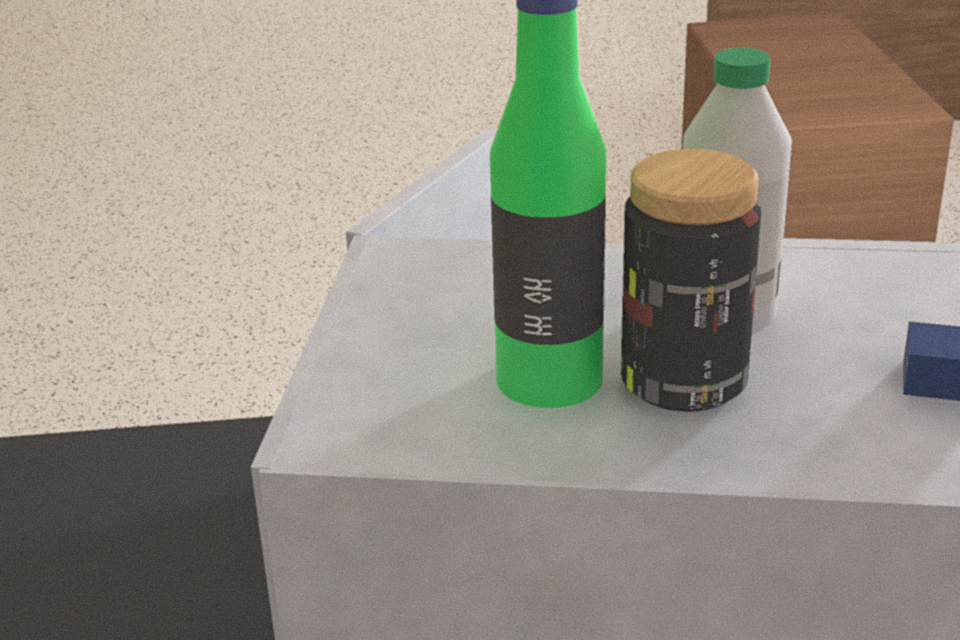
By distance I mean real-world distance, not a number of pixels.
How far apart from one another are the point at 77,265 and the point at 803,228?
1748 mm

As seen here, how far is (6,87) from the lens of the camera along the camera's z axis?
436.6 cm

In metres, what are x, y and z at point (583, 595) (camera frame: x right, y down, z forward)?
(0.054, 0.144, 0.721)

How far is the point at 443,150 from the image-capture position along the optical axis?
381.7cm

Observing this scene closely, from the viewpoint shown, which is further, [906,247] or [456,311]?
[906,247]

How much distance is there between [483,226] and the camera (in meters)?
1.099

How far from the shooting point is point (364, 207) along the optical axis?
11.526ft

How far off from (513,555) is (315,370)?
164mm

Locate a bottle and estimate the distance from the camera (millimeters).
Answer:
(548,219), 692 millimeters

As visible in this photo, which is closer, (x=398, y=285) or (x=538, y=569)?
(x=538, y=569)

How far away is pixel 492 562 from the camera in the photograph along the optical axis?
0.717 metres

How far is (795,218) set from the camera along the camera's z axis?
242.8cm

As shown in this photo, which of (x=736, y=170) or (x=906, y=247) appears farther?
(x=906, y=247)

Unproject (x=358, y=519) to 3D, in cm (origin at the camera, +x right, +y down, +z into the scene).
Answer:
(-6.3, 10.3, 71.4)

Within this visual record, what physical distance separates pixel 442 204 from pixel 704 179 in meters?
0.365

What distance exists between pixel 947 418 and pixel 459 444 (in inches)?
10.17

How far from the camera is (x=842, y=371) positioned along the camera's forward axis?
772mm

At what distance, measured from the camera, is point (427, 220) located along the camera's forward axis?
39.98 inches
